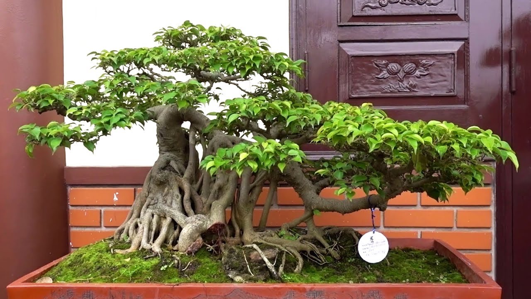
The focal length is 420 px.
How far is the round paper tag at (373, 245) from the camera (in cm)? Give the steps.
Edges: (373, 230), (373, 263)
Real span: about 10.9 cm
Span in pixels = 263 - 230 = 33 px
Distance = focal length * real span / span in pixels = 420 * 10.9 / 33 = 138.7 cm
